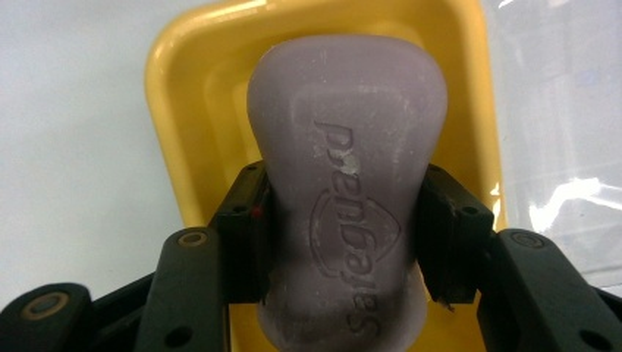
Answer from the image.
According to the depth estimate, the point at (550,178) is 0.121 m from the camera.
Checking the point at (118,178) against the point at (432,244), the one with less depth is the point at (432,244).
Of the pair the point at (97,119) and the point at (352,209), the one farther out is the point at (97,119).
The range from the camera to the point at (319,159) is 0.068 m.
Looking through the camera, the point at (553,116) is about 0.116 m away.
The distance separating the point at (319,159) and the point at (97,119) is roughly 0.103 m.
